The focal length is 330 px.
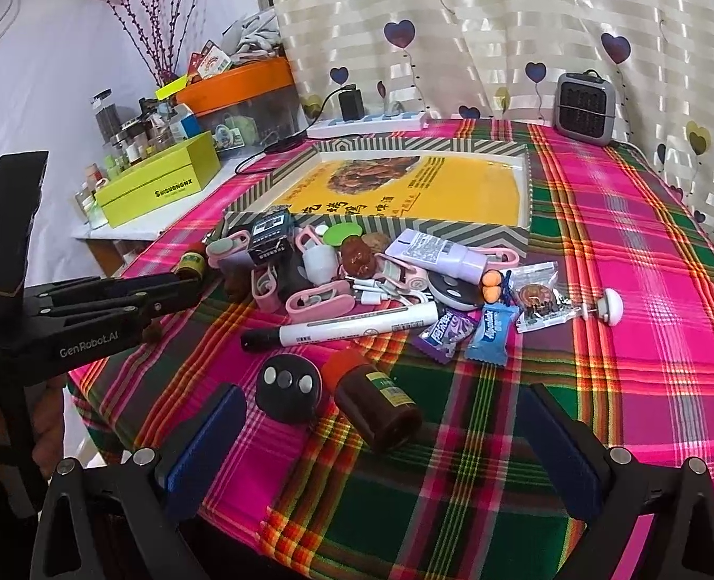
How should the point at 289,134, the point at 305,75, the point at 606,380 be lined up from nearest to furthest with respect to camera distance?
the point at 606,380 → the point at 305,75 → the point at 289,134

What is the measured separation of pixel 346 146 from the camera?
473 millimetres

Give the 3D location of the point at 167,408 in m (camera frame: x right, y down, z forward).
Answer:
(-0.141, 0.086, 0.198)

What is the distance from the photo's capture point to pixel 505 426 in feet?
0.483

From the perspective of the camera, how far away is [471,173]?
1.209ft

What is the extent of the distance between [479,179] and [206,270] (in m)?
0.327

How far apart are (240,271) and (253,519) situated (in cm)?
20.1

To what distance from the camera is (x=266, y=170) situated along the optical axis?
0.539 meters

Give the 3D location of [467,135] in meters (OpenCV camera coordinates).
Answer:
(0.195, -0.280, 0.514)

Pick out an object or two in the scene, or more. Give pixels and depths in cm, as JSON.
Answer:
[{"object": "red-capped brown bottle", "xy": [376, 405], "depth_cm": 14.2}, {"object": "power strip", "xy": [368, 123], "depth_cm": 59.7}, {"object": "small heater", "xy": [587, 109], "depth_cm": 40.2}, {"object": "white marker", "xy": [350, 328], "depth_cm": 20.9}, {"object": "lilac tube", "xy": [445, 254], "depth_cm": 21.2}, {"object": "black disc", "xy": [289, 386], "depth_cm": 17.6}]

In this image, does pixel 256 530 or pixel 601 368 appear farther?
pixel 601 368

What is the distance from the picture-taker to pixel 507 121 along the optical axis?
1.870 feet

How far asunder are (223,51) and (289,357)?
70.5 centimetres

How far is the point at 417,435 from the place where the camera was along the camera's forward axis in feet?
0.511

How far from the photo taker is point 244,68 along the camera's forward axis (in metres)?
0.531

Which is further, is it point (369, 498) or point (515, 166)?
point (515, 166)

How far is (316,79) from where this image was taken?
0.652 meters

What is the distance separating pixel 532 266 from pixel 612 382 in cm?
10.1
